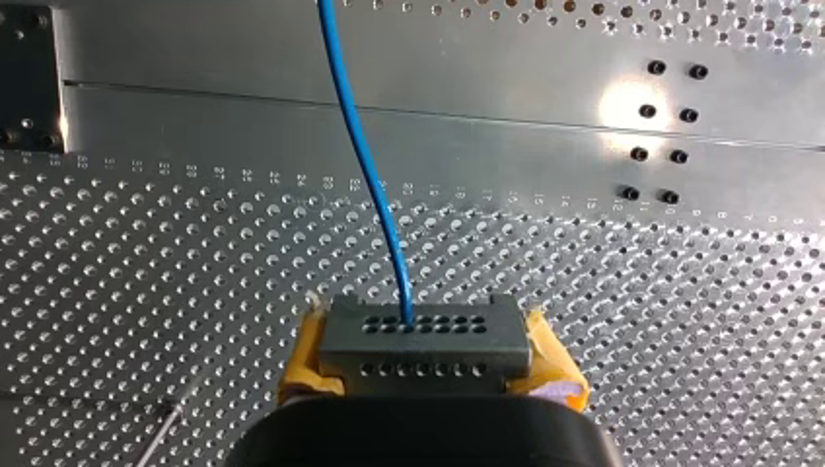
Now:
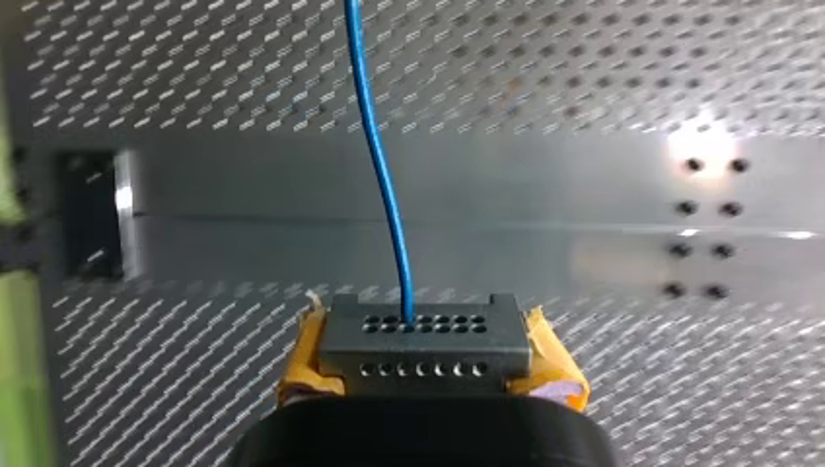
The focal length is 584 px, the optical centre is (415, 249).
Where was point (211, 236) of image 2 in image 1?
[156, 111]
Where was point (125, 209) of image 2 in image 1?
[59, 75]
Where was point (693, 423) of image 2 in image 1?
[639, 324]
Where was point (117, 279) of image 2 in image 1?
[48, 153]
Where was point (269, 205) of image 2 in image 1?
[221, 81]
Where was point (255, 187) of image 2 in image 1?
[207, 60]
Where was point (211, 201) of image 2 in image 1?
[157, 72]
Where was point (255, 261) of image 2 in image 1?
[204, 142]
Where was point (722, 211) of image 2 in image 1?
[680, 116]
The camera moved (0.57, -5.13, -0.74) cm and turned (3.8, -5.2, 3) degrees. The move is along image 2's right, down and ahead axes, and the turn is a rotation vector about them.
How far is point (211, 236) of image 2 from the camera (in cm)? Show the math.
Same point in image 1: (156, 111)
Lens distortion: small
Without the rotation = (156, 111) rotated by (-3.8, 5.2, -3) degrees = (214, 167)
Disparity in y = 167 - 236 = -69 px
Pixels from centre = 167 - 249 = -82 px
Depth = (focal length * move down - pixels from centre * move ahead) / disparity = (584 * (-5.13) - (-82) * (-0.74)) / (-69) = (-2995.92 - 60.68) / (-69) = -3056.6 / (-69) = 44.3 cm
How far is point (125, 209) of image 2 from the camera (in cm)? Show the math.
Same point in image 1: (59, 75)
Lens distortion: small
Without the rotation = (59, 75) rotated by (-3.8, 5.2, -3) degrees = (126, 140)
Disparity in y = 140 - 209 = -69 px
Pixels from centre = 140 - 249 = -109 px
Depth = (focal length * move down - pixels from centre * move ahead) / disparity = (584 * (-5.13) - (-109) * (-0.74)) / (-69) = (-2995.92 - 80.66) / (-69) = -3076.58 / (-69) = 44.6 cm
